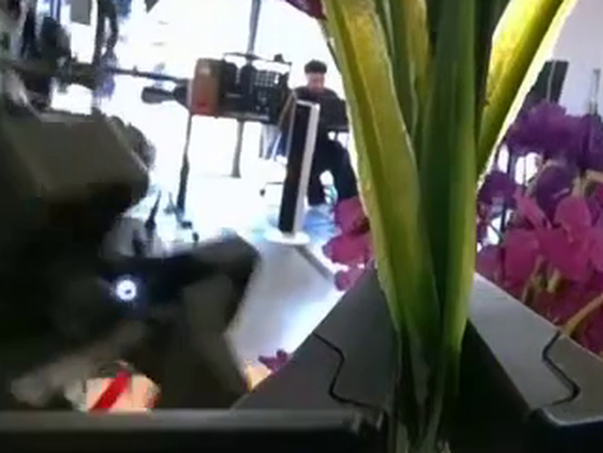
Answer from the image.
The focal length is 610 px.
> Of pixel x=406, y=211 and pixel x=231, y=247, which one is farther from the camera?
pixel x=231, y=247
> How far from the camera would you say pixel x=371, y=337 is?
7.3 centimeters
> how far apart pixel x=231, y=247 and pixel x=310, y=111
376.9 centimeters
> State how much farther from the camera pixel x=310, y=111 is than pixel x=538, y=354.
389.9 centimeters
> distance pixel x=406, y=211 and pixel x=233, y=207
418.0 centimeters
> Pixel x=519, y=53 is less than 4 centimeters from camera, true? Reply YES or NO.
NO
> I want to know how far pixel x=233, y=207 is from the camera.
423.2 centimeters
